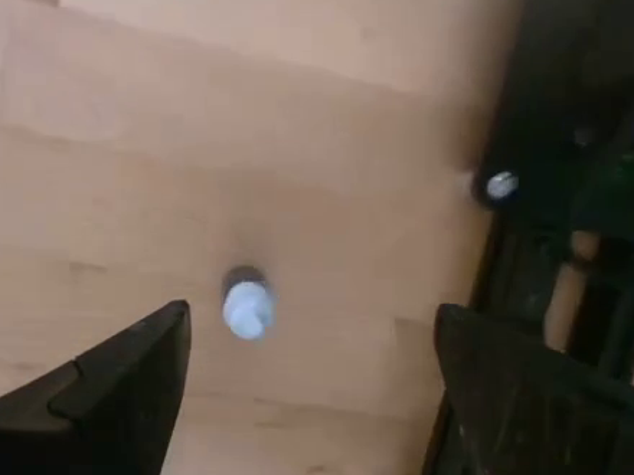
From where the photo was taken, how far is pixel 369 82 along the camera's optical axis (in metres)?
0.20

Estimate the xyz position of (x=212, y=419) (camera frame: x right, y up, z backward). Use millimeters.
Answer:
(-48, -83, -209)

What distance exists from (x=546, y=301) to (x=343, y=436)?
111 mm

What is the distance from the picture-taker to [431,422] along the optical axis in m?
0.24

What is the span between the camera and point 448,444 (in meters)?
0.22

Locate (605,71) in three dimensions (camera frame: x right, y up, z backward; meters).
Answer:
(0.099, 0.057, -0.169)

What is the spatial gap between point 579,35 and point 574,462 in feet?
0.57

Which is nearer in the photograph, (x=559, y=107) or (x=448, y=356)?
(x=448, y=356)

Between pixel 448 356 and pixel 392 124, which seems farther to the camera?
pixel 392 124

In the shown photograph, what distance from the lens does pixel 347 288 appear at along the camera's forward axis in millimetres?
215

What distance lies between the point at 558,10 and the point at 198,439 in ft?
0.77

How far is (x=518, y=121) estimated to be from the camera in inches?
7.37

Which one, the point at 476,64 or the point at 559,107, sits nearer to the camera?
the point at 559,107

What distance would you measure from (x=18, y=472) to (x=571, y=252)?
212mm

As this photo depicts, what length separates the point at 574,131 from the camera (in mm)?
188

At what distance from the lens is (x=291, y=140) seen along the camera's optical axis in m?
0.20

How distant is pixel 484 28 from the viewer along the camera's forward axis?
0.694ft

